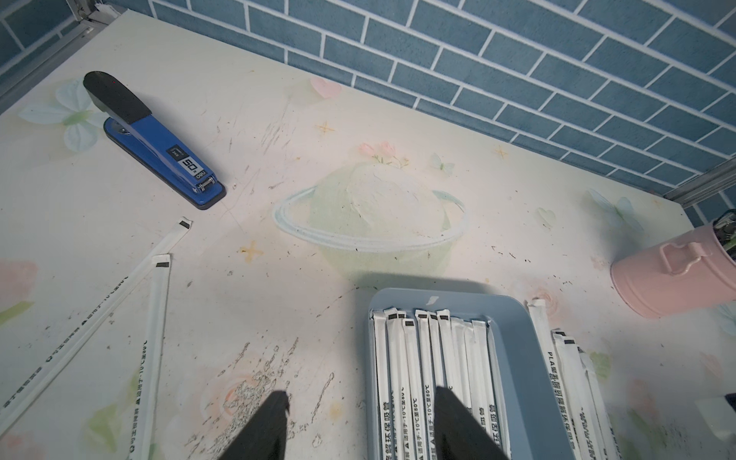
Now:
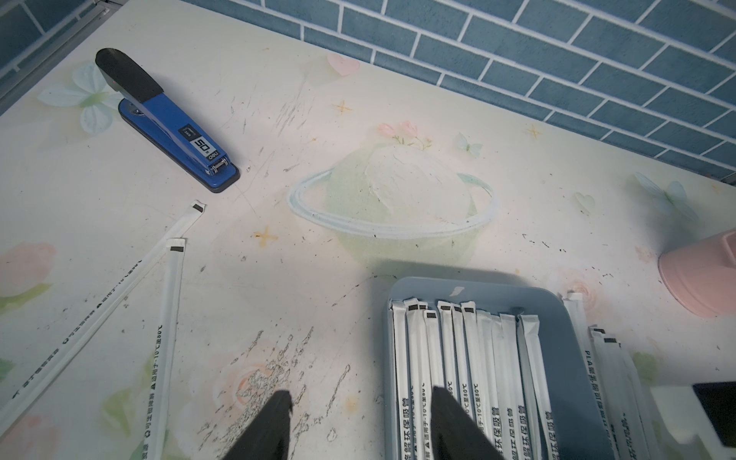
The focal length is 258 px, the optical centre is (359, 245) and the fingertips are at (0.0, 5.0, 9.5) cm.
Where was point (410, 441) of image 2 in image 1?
[391, 443]
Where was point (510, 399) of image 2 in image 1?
[482, 399]
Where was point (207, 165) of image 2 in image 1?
[195, 183]
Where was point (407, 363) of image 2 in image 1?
[388, 369]
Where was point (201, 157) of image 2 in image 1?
[188, 176]
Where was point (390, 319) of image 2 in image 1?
[371, 328]
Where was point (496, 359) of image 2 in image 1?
[469, 362]
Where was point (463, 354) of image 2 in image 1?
[439, 359]
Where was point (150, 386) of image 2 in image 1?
[135, 401]
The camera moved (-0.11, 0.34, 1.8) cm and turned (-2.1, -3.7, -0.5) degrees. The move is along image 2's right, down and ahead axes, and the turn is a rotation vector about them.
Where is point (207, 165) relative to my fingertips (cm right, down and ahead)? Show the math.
Match in image 1: (195, 183)
Lens distortion: small, but non-square pixels can throw off triangulation
Estimated depth ≈ 25.0 cm
Right of the camera ≈ -14.7 cm
Down from the camera ≈ -7.3 cm
Offset = (right, down, depth) - fingertips = (-14.7, -7.3, 25.0) - (0.0, 5.0, 9.5) = (-14.7, -12.3, 15.5) cm
Is that point where the fingertips would close? no
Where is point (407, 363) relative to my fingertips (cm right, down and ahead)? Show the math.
Match in image 1: (388, 369)
Lens distortion: small
Corrected for the turn = (388, 369) rotated by (2.1, 3.7, 0.5) degrees = (403, 359)
Disparity in x = 403 - 407 = -4 px, too small to triangulate
Estimated depth ≈ 23.3 cm
Right of the camera ≈ 4.3 cm
Down from the camera ≈ 9.9 cm
Offset = (right, down, depth) - fingertips = (4.3, 9.9, 23.3) - (0.0, 5.0, 9.5) = (4.3, 4.9, 13.8) cm
Is that point where the fingertips would close? no
